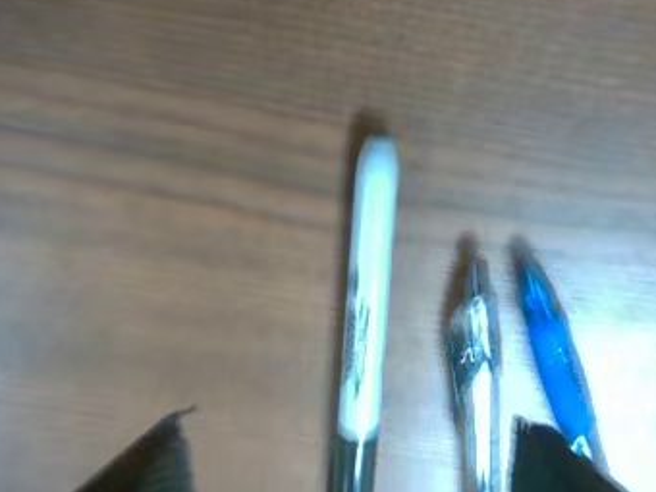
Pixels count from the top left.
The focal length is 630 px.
### depth of the spot at x=438, y=24
~14.9 cm

### Tell me the distance from the viewpoint to the spot at x=240, y=369.
~19.0 cm

### Along the optical axis, what's the offset from the spot at x=342, y=74 to the spot at x=64, y=303?
~3.0 cm

